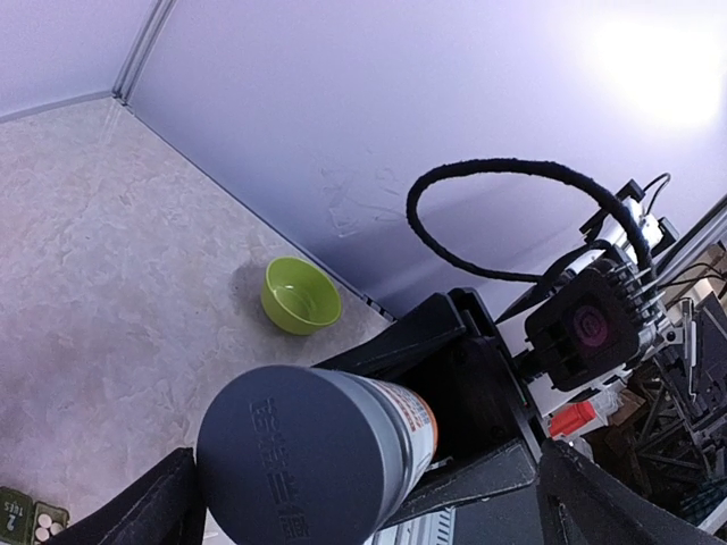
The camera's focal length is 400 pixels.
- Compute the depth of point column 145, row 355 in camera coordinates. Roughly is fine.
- Somewhere near 36 cm.
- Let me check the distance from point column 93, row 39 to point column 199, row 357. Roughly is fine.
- I'd say 56 cm.
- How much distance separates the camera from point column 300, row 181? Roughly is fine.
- Roughly 69 cm.
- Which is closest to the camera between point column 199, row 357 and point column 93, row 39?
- Point column 199, row 357 is closest.
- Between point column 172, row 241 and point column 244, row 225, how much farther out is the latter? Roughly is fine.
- Roughly 13 cm farther from the camera.
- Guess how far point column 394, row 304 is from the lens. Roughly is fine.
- 77 cm.
